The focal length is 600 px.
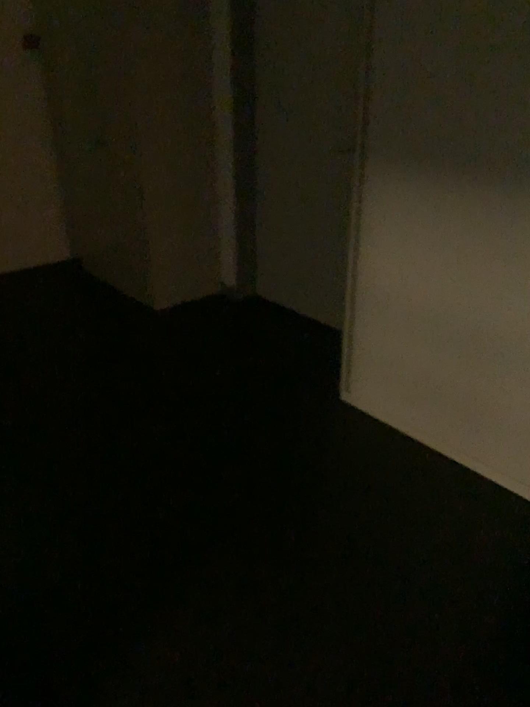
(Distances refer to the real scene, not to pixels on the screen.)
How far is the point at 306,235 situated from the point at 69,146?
6.00ft

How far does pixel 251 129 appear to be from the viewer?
346 cm

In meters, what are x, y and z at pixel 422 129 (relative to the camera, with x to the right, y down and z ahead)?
(0.53, -0.73, 2.01)

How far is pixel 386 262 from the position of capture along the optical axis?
2.31m

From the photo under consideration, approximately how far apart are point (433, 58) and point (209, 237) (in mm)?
2099

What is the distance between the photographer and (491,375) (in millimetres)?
2080

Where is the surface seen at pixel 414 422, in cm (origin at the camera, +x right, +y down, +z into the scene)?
(61, 31, 242)

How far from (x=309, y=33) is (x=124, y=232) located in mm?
1583

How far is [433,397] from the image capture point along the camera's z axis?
7.59 feet

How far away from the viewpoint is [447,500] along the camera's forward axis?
2.11 m

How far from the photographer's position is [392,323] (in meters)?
2.38

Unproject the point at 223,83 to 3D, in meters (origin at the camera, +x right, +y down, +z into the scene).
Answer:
(-0.23, -1.49, 3.38)

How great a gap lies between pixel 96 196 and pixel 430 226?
8.23 ft

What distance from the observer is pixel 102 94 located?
11.2ft

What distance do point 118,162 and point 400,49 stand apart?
2.01 m

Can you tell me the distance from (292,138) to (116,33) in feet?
3.52

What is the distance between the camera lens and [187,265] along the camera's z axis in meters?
3.78

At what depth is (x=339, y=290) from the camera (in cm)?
334
